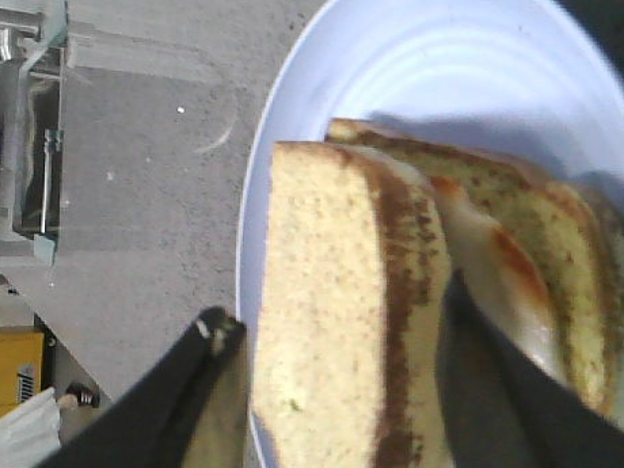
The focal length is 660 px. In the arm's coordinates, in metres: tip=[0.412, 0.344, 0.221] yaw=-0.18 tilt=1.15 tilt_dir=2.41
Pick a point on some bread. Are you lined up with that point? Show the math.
Bread: pixel (357, 255)
Going straight down, the gripper lands at: (551, 332)
Offset right in the picture: about -0.026 m
Offset up in the picture: about 0.018 m
Picture right, in the arm's axes = (cos(yaw), sin(yaw)) = (cos(-0.18), sin(-0.18)) = (0.984, -0.179)
Picture up, in the arm's axes = (-sin(yaw), cos(yaw)) = (0.179, 0.984)
Move = offset right * picture right + offset up * picture up = -0.026 * (0.984, -0.179) + 0.018 * (0.179, 0.984) = (-0.022, 0.022) m
Target = tip + move = (0.412, 0.344) + (-0.022, 0.022) = (0.390, 0.366) m
Distance to move = sqrt((-0.022)^2 + 0.022^2) = 0.031 m
Lined up (within 0.02 m)? 0.031 >= 0.02, so no
